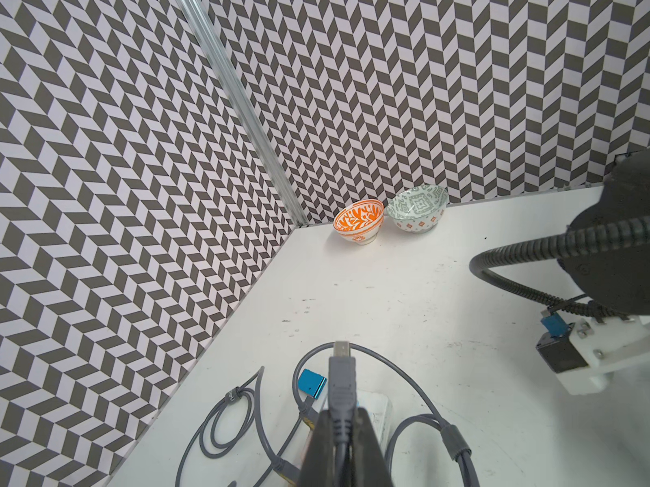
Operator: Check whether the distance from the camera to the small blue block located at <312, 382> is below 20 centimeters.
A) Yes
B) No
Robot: B
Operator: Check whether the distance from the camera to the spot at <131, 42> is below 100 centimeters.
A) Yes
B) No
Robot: A
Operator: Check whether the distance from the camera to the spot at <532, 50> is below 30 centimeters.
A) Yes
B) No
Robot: B
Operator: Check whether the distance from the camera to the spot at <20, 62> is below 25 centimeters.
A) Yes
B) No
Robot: B
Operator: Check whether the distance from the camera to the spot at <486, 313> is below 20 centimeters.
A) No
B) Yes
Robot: A
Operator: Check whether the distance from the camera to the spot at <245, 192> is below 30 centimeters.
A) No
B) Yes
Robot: A
